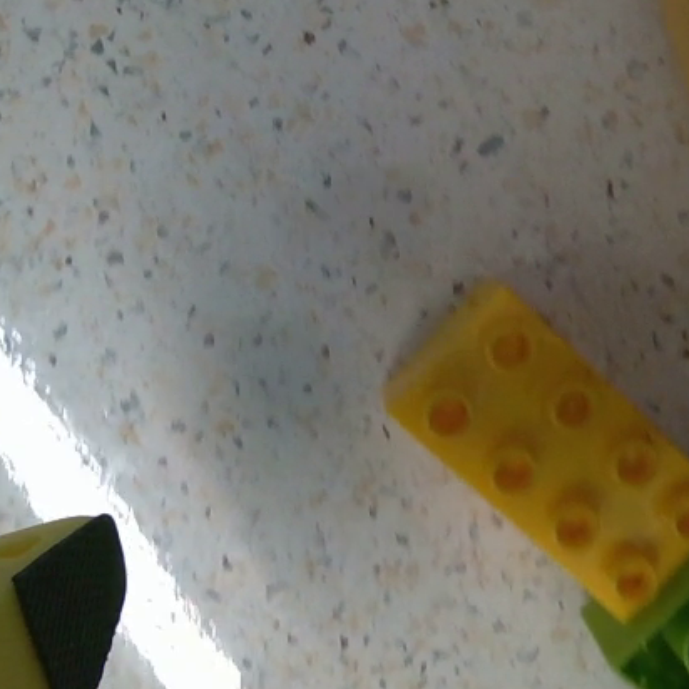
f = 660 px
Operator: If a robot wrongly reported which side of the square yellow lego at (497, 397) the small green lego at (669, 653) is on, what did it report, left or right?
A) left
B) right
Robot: A
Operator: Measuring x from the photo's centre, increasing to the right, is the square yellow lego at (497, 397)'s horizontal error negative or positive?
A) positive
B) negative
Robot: A
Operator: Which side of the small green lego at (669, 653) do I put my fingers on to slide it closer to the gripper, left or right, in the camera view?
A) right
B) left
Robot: A
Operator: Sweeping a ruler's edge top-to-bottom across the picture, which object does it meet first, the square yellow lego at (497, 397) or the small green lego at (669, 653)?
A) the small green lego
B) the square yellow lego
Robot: B
